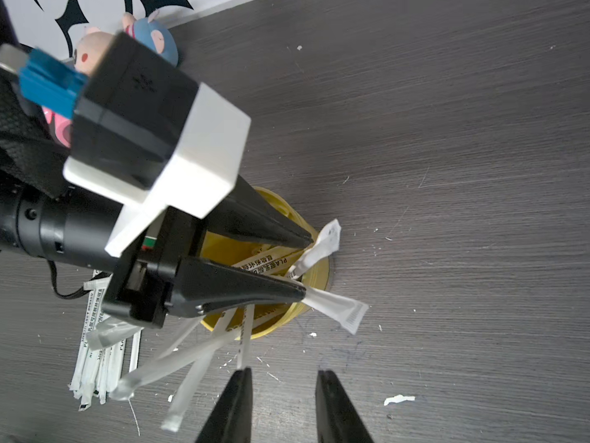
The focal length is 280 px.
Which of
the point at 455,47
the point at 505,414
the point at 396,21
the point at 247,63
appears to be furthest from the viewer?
the point at 247,63

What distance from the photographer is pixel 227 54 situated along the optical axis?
1.544ft

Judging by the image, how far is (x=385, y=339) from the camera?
1.066ft

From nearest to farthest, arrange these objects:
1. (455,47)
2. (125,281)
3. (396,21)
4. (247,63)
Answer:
(125,281)
(455,47)
(396,21)
(247,63)

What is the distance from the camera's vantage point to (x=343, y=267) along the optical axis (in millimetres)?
353

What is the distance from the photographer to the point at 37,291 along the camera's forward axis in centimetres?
51.4

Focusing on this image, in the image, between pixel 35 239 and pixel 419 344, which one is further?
pixel 419 344

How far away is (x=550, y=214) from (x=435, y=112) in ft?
0.527

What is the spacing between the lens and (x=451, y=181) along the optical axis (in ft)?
1.092

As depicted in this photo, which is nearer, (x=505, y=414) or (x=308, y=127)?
(x=505, y=414)

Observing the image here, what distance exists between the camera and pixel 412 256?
0.331 metres

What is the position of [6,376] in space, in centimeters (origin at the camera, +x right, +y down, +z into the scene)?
(-54.1, 27.1, 50.5)

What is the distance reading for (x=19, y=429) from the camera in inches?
18.59

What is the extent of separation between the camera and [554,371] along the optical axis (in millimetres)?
276

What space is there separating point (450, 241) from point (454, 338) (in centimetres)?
9.8

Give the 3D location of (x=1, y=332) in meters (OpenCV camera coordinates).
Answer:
(-0.575, 0.203, 0.528)

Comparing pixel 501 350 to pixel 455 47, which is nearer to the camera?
pixel 501 350

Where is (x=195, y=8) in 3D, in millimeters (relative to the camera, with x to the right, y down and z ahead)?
(-181, -360, 505)

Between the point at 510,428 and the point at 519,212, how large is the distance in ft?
0.667

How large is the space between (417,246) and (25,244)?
0.347 metres

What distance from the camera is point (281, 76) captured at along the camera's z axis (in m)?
0.430

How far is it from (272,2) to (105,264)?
0.474 meters

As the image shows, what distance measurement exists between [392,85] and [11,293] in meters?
0.771
